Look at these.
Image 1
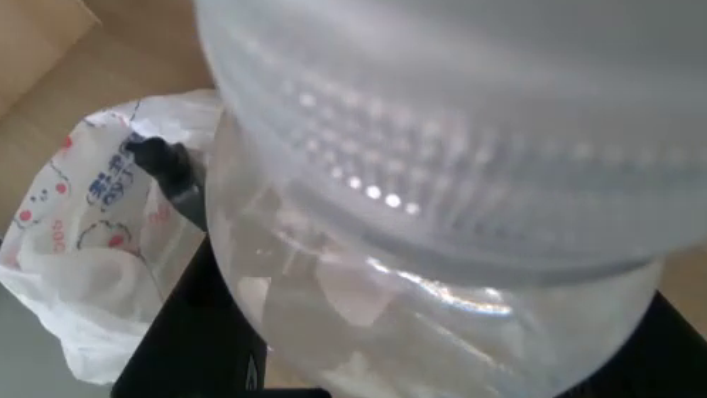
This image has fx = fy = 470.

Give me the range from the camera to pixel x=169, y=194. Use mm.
416 mm
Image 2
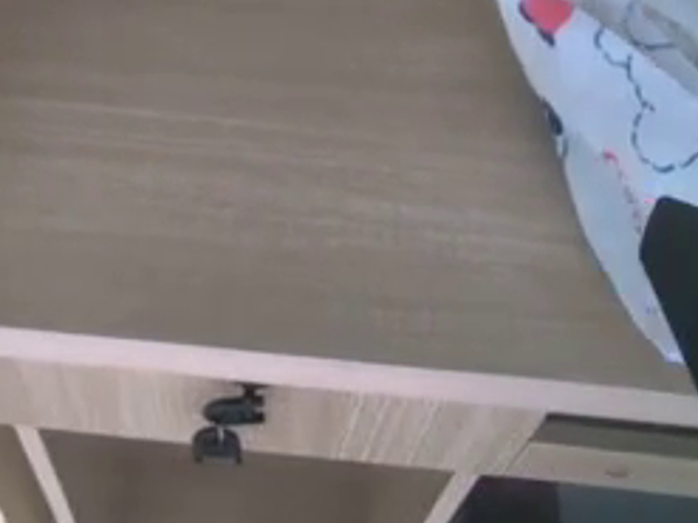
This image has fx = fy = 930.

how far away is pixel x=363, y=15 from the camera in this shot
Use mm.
532 mm
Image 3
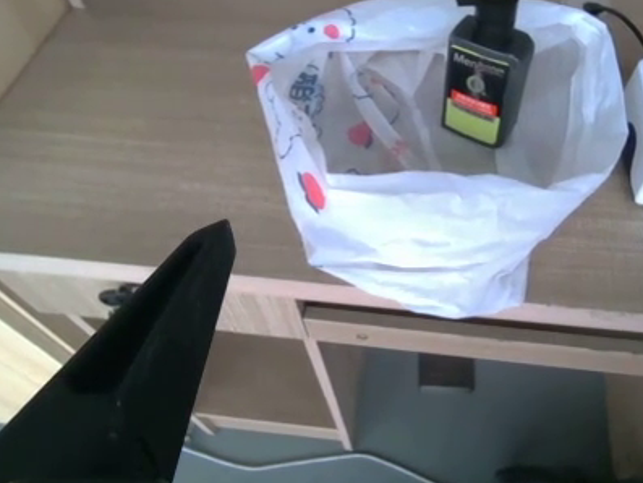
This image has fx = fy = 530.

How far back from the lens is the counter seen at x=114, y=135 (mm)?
535 mm
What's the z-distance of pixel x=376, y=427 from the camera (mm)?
1042 mm
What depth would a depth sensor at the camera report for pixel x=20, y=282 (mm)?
546 mm
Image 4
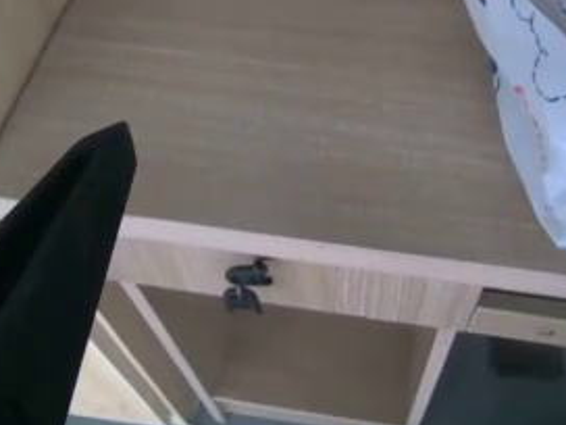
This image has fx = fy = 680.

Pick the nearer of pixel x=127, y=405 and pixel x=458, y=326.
pixel x=458, y=326
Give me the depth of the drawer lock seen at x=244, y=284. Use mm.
460 mm
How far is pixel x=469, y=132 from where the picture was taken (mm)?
436 mm
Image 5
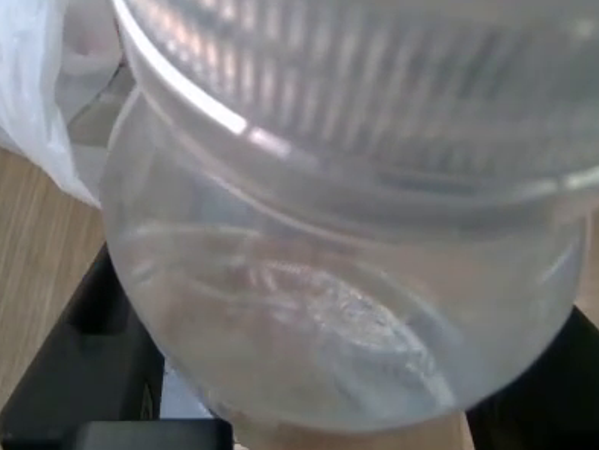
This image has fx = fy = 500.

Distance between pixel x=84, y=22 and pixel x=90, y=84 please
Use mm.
47 mm
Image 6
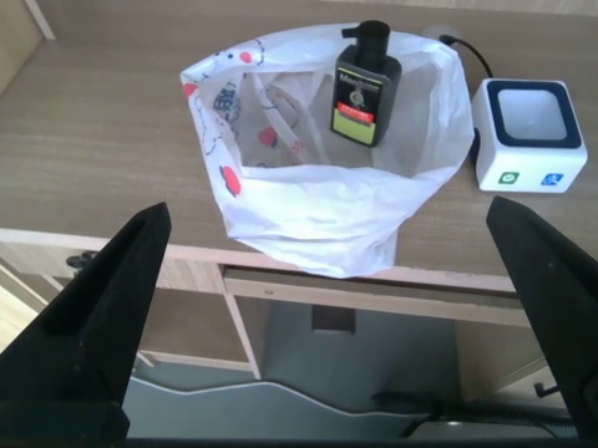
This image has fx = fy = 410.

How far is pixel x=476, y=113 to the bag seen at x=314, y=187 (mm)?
251 mm
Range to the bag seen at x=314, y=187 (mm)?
338 mm
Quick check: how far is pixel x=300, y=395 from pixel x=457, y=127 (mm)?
791 mm
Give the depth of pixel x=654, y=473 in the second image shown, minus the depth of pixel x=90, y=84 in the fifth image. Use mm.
180 mm
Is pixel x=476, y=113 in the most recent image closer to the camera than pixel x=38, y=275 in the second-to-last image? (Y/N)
N
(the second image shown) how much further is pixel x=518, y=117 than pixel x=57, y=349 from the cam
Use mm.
103 mm
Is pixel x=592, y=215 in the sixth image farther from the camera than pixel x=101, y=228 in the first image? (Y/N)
N
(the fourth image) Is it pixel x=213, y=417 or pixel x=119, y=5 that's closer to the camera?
pixel x=119, y=5
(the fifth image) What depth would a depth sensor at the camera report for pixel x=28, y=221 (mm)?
317 mm
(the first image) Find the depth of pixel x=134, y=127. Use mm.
499 mm
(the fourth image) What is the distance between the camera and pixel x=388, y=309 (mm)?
517 mm
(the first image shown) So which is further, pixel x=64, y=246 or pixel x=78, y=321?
pixel x=64, y=246
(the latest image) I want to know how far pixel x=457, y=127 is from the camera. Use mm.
446 mm
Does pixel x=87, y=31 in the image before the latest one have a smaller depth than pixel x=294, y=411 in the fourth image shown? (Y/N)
Y
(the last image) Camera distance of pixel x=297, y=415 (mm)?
984 mm
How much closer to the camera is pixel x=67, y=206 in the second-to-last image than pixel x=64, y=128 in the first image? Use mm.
325 mm
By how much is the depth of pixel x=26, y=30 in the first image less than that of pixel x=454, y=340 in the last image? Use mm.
403 mm
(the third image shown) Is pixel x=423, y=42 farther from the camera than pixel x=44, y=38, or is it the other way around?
pixel x=44, y=38
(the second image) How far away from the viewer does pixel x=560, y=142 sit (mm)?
459 mm
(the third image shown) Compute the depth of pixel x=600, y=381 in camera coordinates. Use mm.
1037 mm
